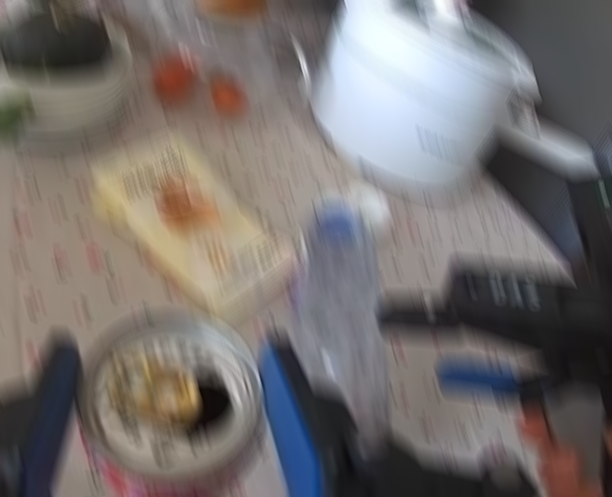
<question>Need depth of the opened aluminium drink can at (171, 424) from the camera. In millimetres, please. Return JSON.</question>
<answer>{"answer_mm": 97}</answer>
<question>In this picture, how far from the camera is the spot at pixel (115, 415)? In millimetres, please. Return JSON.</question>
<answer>{"answer_mm": 94}</answer>
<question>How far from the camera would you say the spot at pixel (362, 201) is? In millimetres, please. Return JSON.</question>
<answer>{"answer_mm": 433}</answer>
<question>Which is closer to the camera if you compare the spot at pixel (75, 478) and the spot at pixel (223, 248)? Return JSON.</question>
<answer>{"answer": "spot at pixel (75, 478)"}</answer>
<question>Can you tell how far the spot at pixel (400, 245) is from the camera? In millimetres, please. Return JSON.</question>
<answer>{"answer_mm": 452}</answer>
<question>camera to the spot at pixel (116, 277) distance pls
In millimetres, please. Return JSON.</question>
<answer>{"answer_mm": 306}</answer>
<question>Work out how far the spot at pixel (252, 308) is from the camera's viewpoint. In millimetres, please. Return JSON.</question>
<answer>{"answer_mm": 338}</answer>
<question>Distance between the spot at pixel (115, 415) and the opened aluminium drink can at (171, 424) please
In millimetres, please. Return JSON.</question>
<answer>{"answer_mm": 13}</answer>
